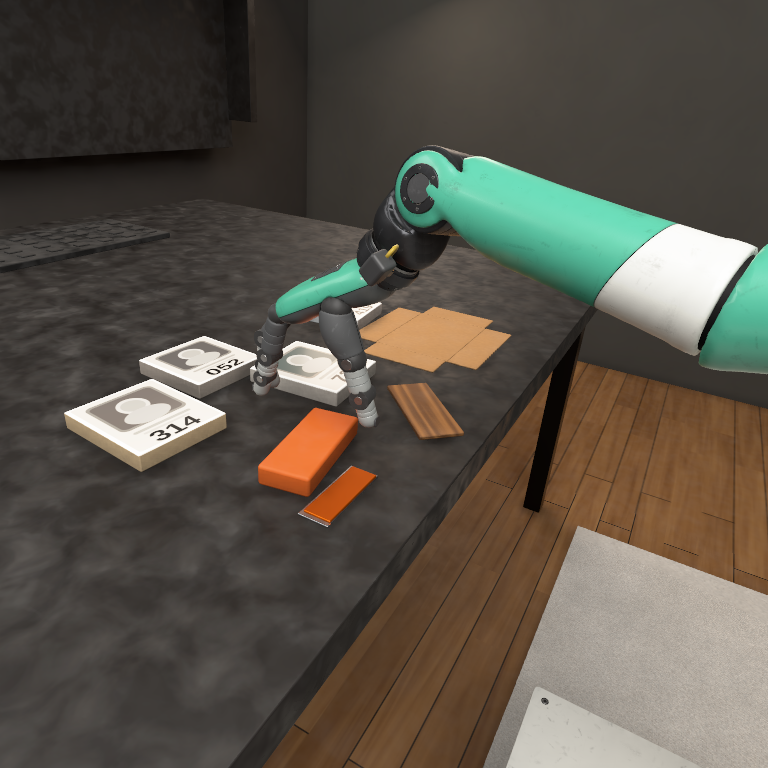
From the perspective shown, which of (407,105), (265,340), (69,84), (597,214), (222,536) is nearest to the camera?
(597,214)

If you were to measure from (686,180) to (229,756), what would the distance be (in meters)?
2.57

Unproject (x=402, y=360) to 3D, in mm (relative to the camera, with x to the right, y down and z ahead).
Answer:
(29, -37, 915)

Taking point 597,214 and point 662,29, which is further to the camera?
point 662,29

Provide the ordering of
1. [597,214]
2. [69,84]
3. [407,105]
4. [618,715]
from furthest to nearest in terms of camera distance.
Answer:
[407,105] > [69,84] > [618,715] > [597,214]

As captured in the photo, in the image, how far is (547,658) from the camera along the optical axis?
1.28 m

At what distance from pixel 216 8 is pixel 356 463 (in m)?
2.28

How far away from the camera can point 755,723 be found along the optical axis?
1.17 meters

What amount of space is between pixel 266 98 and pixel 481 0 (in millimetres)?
1044

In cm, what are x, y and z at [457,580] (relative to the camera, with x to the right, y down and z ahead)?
(18.7, 50.1, 148.1)

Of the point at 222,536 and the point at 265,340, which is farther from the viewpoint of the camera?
the point at 265,340

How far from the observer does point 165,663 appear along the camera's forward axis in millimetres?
420

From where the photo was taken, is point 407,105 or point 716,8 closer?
point 716,8

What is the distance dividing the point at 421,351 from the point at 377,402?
191 millimetres

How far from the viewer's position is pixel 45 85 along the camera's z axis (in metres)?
1.77

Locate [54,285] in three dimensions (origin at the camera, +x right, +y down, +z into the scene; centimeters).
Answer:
(-64.0, -19.1, 112.7)

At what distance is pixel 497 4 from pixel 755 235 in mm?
1408

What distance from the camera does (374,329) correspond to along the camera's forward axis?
3.365ft

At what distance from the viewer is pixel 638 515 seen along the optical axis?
176.9 cm

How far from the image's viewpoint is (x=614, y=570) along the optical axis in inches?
60.40

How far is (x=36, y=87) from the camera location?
174.7cm

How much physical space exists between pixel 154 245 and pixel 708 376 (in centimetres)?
230.0

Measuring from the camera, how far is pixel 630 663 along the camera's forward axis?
1280 millimetres
